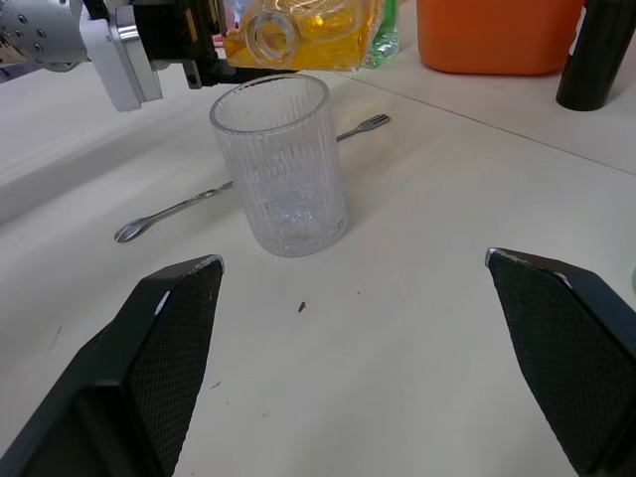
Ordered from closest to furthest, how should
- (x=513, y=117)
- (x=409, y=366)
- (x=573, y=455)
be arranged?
(x=573, y=455) → (x=409, y=366) → (x=513, y=117)

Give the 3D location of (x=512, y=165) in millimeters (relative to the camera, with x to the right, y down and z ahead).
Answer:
(144, -52, 287)

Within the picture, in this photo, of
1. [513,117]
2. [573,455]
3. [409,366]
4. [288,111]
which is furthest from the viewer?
[513,117]

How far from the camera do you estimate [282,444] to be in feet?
0.565

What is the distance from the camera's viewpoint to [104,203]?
328mm

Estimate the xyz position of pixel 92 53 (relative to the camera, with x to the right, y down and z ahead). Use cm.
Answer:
(-12.4, -10.0, 21.1)

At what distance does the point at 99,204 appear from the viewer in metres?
0.328

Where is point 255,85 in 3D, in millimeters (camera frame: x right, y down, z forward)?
(-38, -90, 235)

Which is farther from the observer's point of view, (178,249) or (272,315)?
(178,249)

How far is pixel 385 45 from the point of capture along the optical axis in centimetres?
43.8

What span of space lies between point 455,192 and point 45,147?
1.383 feet

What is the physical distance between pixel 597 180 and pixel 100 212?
0.376 meters

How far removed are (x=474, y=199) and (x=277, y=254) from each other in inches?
5.52

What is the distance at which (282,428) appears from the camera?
177 mm

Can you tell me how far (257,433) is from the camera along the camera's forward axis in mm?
177

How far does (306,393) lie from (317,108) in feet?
0.462

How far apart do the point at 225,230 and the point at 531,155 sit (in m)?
0.236

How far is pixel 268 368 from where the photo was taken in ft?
0.659

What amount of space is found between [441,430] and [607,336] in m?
0.124

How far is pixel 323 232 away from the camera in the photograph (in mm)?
249

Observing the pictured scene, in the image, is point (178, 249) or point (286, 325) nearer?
point (286, 325)

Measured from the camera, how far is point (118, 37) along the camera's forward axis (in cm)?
21.1

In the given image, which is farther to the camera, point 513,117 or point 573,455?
point 513,117
